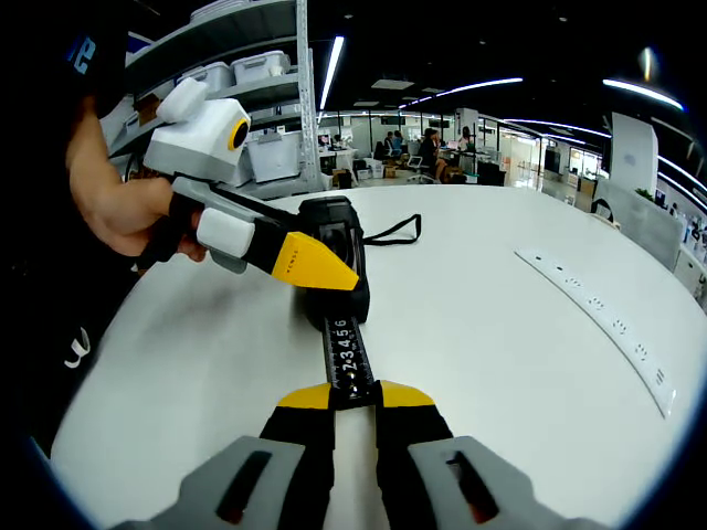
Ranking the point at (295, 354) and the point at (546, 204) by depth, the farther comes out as the point at (546, 204).
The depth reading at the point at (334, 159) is 393 cm.
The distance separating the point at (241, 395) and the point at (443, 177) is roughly 449 cm.
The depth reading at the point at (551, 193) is 365 cm.
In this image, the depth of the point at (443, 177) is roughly 387 cm.
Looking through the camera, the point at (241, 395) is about 12 cm away.
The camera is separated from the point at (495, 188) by 64 cm.
